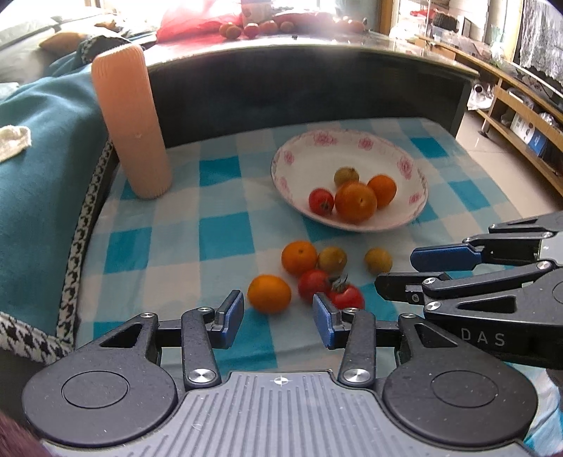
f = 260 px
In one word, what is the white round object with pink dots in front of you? Bowl
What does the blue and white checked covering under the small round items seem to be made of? Woven fabric
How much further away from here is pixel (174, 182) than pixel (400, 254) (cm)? 7.0
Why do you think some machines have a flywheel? A flywheel stores rotational energy and helps keep a machine's speed steady.
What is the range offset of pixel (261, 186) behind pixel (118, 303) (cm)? 9.8
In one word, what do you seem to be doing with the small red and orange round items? Gathering
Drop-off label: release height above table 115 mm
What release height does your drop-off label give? 115 mm
